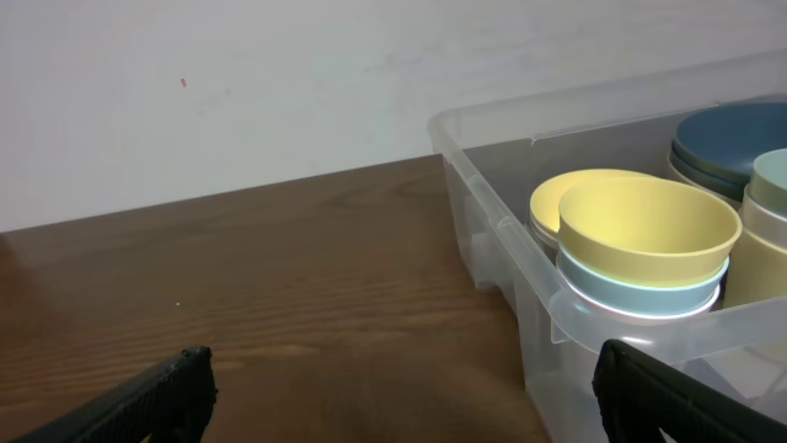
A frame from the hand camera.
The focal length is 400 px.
Input: What's the spacing between the jaw tips and the yellow bowl seen at (x=648, y=229)? In cm, please.
Output: 17.9 cm
Input: Robot, how far forward along the tool axis is the yellow cup seen at (x=758, y=259) from your fingertips? In cm, please.
Output: 12.1 cm
Input: Looking at this frame, should the TCP go left to align with the light blue cup seen at (x=635, y=299)?
Output: No
Input: How much lateral travel brings the tool tip in line with the yellow cup seen at (x=758, y=259)? In cm, please.
Output: 20.5 cm to the right
Input: In the approach direction, what's the distance between the fingertips and the light blue cup seen at (x=635, y=299)? In cm, please.
Output: 7.7 cm
